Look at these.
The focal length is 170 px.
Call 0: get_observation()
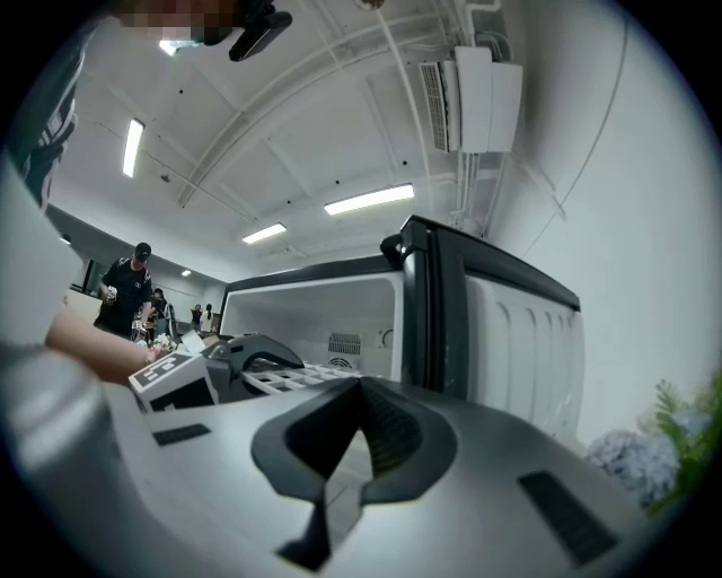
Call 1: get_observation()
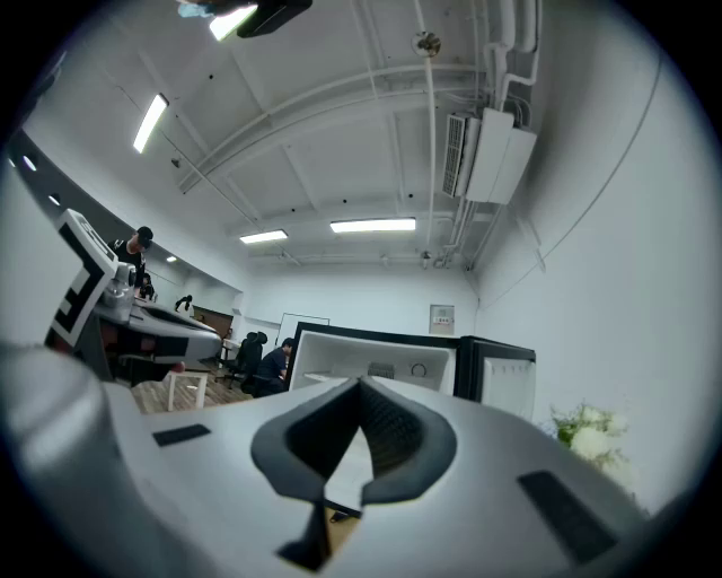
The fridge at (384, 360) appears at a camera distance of 21 in.
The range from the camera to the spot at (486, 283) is 100 in.
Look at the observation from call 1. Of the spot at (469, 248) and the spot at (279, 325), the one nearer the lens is the spot at (469, 248).
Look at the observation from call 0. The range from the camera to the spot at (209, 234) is 128 in.
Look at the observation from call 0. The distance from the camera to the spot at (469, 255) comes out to 4 in.
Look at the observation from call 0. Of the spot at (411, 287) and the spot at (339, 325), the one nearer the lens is the spot at (411, 287).
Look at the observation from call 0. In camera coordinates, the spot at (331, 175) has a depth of 92 in.
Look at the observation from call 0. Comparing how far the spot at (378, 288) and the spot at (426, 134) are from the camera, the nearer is the spot at (378, 288).
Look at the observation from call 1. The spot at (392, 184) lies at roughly 88 in from the camera.
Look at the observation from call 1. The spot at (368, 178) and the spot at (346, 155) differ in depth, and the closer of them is the spot at (346, 155).
